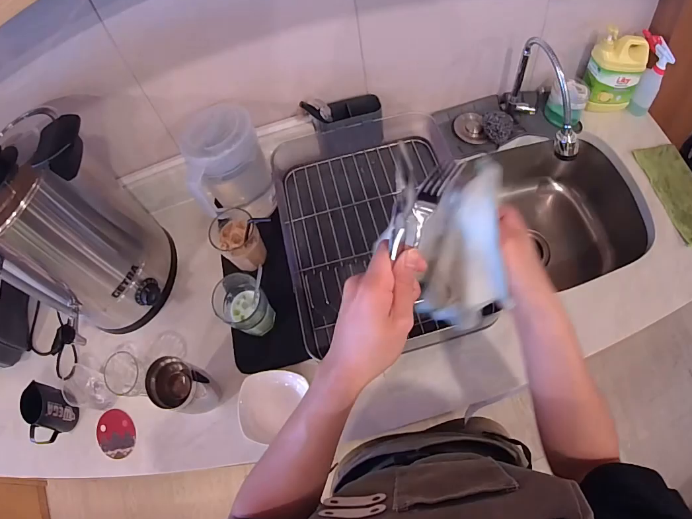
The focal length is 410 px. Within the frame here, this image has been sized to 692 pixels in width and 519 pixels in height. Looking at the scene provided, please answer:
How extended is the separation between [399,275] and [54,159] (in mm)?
468

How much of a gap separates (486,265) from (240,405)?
1.555 ft

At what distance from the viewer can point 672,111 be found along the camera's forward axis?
97.5 cm

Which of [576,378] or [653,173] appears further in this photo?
[653,173]

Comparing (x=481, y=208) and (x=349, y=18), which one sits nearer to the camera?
(x=481, y=208)

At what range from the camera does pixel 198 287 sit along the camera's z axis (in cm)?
75.6

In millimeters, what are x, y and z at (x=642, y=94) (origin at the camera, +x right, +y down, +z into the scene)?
(757, -415, 771)

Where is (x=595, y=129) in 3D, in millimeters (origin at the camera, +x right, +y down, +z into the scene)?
(601, -308, 809)

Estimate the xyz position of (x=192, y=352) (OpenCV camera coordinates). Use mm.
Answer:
(-282, 172, 700)

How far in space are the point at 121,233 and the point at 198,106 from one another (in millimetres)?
271

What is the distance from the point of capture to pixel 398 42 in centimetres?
68.4

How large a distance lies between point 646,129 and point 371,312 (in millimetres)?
951

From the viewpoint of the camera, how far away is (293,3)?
0.56m

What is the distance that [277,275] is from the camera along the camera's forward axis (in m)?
0.74

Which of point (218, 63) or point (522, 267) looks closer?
point (522, 267)

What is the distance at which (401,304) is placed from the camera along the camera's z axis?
358 mm

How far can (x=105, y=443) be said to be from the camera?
639mm

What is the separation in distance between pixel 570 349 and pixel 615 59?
0.73 meters

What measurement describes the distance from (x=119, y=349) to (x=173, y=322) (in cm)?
14.8

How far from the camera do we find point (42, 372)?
69.0 cm

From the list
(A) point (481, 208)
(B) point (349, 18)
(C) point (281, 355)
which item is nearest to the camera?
(A) point (481, 208)

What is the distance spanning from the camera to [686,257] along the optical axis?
25.27 inches

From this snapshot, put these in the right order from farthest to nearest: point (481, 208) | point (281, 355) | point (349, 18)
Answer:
point (281, 355) → point (349, 18) → point (481, 208)
